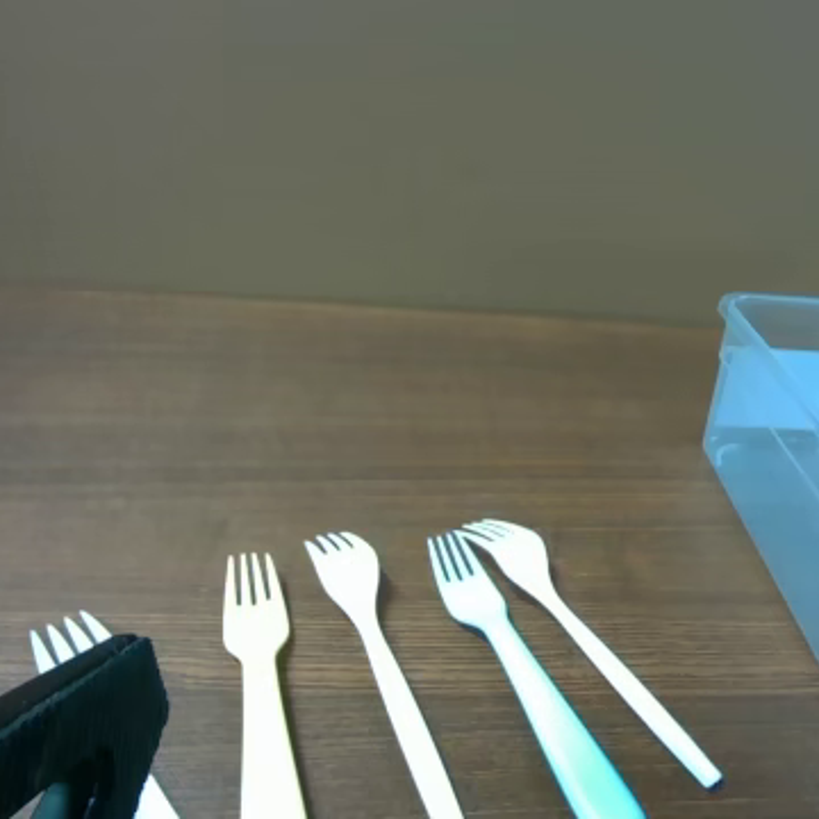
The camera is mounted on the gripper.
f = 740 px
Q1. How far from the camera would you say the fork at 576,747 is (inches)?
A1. 10.7 in.

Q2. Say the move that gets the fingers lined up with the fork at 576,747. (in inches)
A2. Right by 0.9 in, down by 6.3 in.

